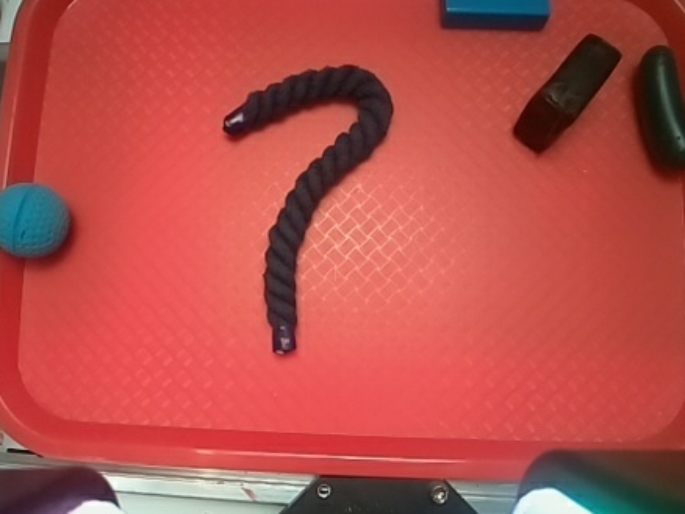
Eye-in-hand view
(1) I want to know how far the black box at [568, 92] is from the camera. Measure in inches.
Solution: I'd estimate 10 in.
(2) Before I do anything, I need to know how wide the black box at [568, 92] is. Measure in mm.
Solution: Roughly 23 mm.
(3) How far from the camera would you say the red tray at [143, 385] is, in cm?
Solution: Maybe 29 cm.
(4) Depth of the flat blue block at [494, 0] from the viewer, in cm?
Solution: Close to 29 cm.
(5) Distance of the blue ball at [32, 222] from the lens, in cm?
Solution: Estimated at 27 cm.
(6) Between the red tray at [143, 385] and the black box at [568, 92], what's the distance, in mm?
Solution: My estimate is 271 mm.
